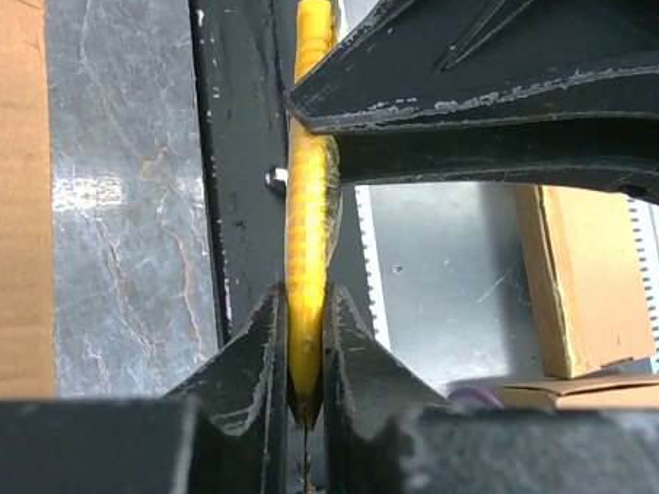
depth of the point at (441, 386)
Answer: 46.4 cm.
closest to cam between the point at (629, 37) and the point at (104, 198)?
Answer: The point at (629, 37).
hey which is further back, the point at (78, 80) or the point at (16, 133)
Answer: The point at (78, 80).
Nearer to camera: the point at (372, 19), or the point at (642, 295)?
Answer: The point at (372, 19).
